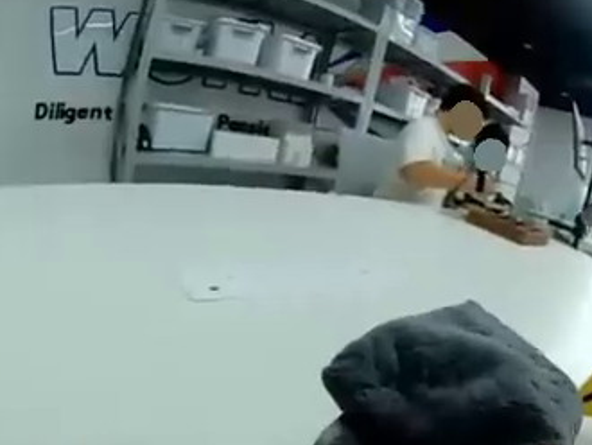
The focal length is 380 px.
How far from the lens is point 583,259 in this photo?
1305 mm

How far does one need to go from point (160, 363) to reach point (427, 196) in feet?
4.950

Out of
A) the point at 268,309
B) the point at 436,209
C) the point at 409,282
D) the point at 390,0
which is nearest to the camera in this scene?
the point at 268,309

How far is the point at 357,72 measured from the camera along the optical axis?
3095 millimetres

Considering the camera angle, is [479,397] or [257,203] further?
[257,203]

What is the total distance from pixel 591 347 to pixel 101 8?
284.5 centimetres

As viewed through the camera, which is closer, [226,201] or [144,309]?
[144,309]

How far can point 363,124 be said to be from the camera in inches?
101.50

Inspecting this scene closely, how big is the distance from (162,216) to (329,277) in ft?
1.047

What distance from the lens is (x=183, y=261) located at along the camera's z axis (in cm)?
44.6

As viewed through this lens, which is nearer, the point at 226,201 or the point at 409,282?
the point at 409,282

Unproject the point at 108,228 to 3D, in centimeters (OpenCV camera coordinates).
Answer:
(-27.7, 0.0, 51.7)

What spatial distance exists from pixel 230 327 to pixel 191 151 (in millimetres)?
2146

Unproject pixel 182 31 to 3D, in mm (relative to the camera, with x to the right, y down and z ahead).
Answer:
(-659, -1125, 1940)

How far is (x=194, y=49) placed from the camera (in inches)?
80.06

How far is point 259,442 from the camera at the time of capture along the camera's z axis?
191 millimetres

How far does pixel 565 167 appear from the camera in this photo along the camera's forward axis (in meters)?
4.773

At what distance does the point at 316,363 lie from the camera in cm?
28.2

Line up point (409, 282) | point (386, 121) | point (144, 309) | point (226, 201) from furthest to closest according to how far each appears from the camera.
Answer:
point (386, 121) > point (226, 201) > point (409, 282) > point (144, 309)

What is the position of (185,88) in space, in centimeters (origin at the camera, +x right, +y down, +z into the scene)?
(-78.0, -96.8, 251.8)

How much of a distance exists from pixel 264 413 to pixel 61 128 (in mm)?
2522

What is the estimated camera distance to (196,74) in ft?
8.252

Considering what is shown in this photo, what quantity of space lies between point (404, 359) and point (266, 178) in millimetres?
2910
